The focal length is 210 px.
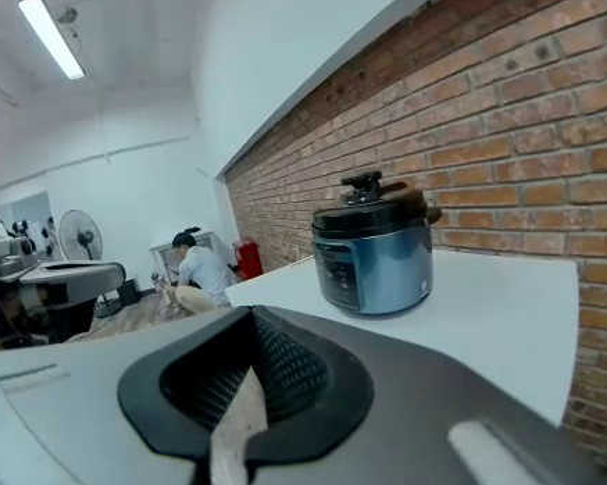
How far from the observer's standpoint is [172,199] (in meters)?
2.438

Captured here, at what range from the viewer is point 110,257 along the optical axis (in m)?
2.089

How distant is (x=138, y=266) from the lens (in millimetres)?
2296

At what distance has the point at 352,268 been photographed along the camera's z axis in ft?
1.259

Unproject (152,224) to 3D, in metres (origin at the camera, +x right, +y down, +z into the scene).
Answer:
(-2.008, -0.183, 2.337)

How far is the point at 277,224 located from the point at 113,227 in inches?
91.57

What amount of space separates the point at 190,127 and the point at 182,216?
1.330 metres

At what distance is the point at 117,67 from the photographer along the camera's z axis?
1.423 metres

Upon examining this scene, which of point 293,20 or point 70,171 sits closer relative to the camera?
point 293,20

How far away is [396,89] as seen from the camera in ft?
1.815

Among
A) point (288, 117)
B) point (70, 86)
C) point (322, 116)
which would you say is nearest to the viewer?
point (322, 116)

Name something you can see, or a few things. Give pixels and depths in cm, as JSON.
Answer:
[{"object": "rice cooker", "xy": [370, 246], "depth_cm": 36.8}]

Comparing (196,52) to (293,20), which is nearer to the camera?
(293,20)

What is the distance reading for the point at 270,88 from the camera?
2.759 feet

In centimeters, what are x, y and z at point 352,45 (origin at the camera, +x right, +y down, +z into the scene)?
(18.6, -58.2, 48.3)

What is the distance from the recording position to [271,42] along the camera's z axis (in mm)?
680

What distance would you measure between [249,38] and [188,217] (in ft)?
7.765

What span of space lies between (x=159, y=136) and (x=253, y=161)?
1827 mm
